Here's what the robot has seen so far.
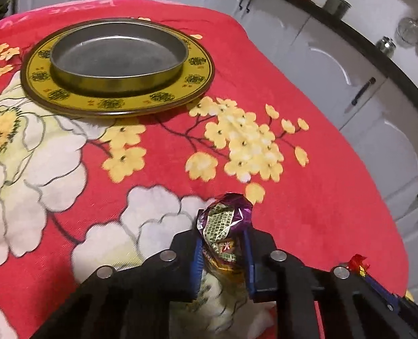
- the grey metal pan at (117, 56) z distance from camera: 17.1 centimetres
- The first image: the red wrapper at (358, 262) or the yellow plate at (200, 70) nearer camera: The red wrapper
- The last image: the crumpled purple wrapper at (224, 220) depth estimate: 9.3 centimetres
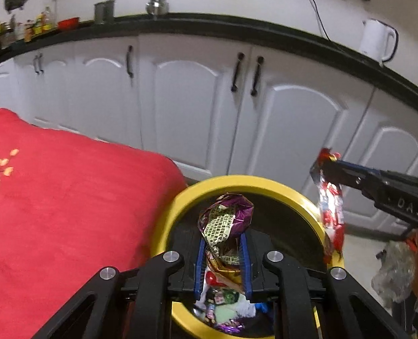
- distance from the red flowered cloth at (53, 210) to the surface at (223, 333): 23.6 centimetres
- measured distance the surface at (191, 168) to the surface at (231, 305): 60.7 centimetres
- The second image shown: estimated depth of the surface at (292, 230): 34.2 centimetres
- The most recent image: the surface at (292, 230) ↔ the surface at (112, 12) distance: 137.1 centimetres
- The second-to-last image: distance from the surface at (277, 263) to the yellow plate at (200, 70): 18.2 centimetres
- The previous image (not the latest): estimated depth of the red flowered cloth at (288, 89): 24.5 centimetres
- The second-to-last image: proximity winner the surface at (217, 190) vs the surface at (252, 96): The surface at (217, 190)
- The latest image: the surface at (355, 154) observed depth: 58.8 centimetres
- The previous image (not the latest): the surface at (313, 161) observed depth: 17.9 centimetres
